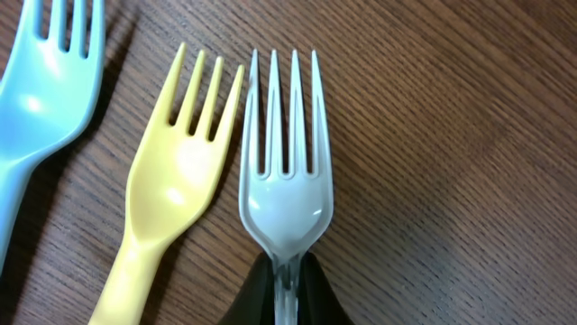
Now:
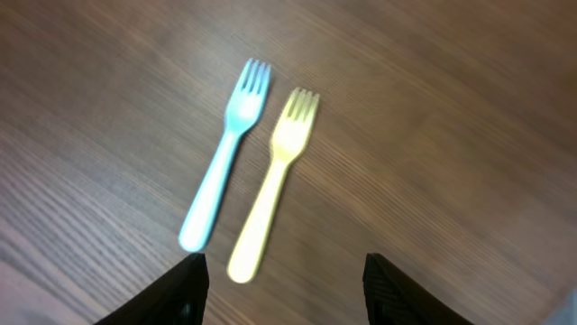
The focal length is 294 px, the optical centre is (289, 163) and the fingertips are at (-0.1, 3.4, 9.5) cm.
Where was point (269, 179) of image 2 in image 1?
[112, 286]
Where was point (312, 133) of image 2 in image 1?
[230, 164]
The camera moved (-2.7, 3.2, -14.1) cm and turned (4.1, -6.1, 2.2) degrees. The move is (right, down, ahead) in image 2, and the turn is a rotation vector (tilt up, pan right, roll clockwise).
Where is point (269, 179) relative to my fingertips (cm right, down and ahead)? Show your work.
In image 1: (112, 286)
Lens distortion: small
With the camera's turn undone = (112, 286) rotated by (-4.1, 6.1, -2.2) degrees = (152, 310)
Parallax in y = 310 - 179 = 131 px
Pixels from centre = 310 - 163 = 147 px
Depth = (focal length × move down - pixels from centre × move ahead) / parallax = (294 × 3.2 - 147 × (-14.1)) / 131 = (940.8 - (-2072.7)) / 131 = 3013.5 / 131 = 23.0 cm
Right of the camera = (x - centre x) × depth / focal length = (269 - 289) × 23.0 / 294 = -1.6 cm
Down from the camera = (y - centre y) × depth / focal length = (179 - 163) × 23.0 / 294 = 1.3 cm
From the fingertips = (right, down, depth) - fingertips = (-1.6, 1.3, 23.0) - (-0.1, 3.4, 9.5) = (-1.5, -2.1, 13.5) cm
Between the fingers? no
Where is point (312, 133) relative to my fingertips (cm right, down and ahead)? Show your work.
In image 1: (230, 164)
Lens distortion: small
With the camera's turn undone = (230, 164) rotated by (-4.1, 6.1, -2.2) degrees = (262, 187)
Parallax in y = 187 - 133 = 54 px
Pixels from centre = 187 - 163 = 24 px
Depth = (focal length × move down - pixels from centre × move ahead) / parallax = (294 × 3.2 - 24 × (-14.1)) / 54 = (940.8 - (-338.4)) / 54 = 1279.2 / 54 = 23.7 cm
Right of the camera = (x - centre x) × depth / focal length = (312 - 289) × 23.7 / 294 = 1.9 cm
Down from the camera = (y - centre y) × depth / focal length = (133 - 163) × 23.7 / 294 = -2.4 cm
From the fingertips = (right, down, depth) - fingertips = (1.9, -2.4, 23.7) - (-0.1, 3.4, 9.5) = (2.0, -5.8, 14.2) cm
Between the fingers? no
